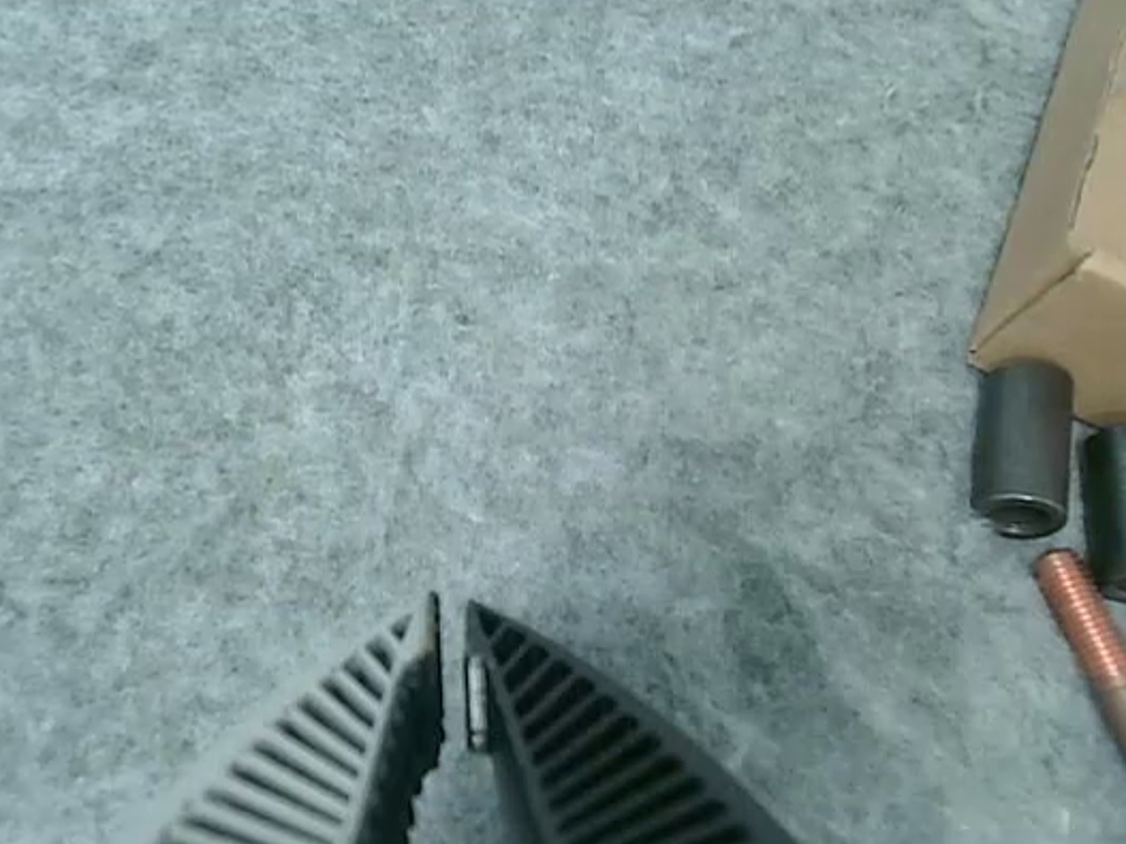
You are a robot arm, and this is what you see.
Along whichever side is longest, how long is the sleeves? Tip to tip, the sleeves measures about 38 mm.
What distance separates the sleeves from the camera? The sleeves appears at a camera distance of 193 mm.
